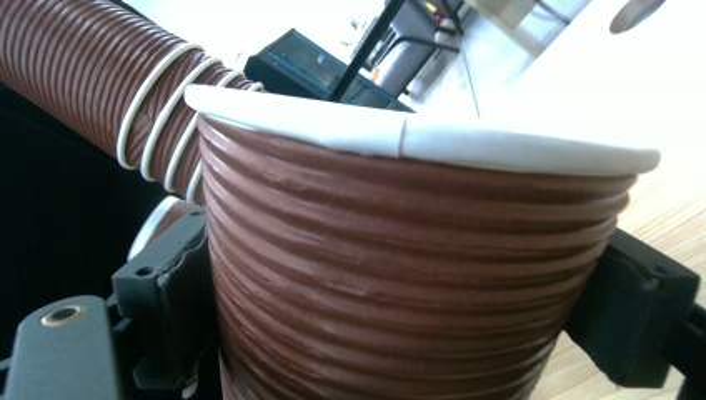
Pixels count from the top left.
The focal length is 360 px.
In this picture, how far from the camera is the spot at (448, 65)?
316.2 centimetres

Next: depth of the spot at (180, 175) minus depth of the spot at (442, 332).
14.8 centimetres

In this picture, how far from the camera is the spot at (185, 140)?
19.1 centimetres

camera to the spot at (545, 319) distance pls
6.2 centimetres

